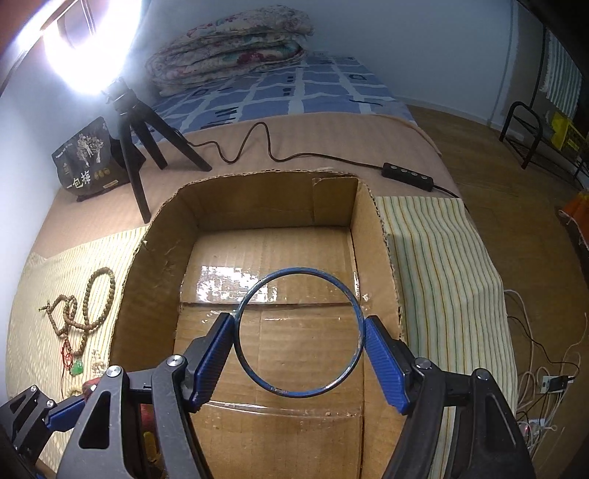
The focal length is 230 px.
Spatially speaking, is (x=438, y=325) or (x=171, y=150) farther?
(x=171, y=150)

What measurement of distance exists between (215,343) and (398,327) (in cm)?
8.9

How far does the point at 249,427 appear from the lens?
0.127 meters

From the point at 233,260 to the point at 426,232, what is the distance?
0.632 feet

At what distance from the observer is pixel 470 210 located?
650 millimetres

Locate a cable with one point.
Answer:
(295,155)

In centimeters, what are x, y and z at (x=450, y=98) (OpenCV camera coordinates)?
(108.2, -110.8, 102.5)

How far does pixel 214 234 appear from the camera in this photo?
219mm

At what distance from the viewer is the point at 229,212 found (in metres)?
0.203

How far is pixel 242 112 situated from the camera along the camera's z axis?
0.445 m

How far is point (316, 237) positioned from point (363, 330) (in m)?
0.111

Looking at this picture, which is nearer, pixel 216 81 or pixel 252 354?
pixel 252 354

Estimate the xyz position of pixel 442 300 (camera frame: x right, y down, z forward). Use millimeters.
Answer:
(126, 38, 164)

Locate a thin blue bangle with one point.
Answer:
(298, 333)

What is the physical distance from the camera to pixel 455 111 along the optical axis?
1087 millimetres

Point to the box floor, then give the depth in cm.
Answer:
(295, 258), 19.7 cm

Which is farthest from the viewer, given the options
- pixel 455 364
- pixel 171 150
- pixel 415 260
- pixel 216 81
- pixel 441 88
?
pixel 441 88

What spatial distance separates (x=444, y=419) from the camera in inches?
4.50

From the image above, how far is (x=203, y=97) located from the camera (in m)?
0.586

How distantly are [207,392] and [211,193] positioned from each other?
6.40 inches
